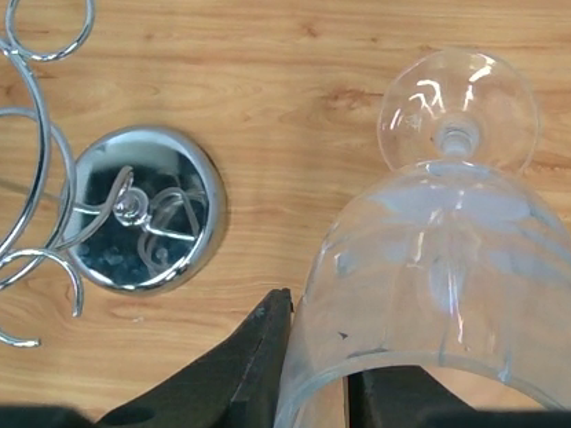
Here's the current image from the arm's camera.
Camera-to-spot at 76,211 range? 520 mm
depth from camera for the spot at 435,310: 100 mm
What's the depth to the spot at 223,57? 533 mm
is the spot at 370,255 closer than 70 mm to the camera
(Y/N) N
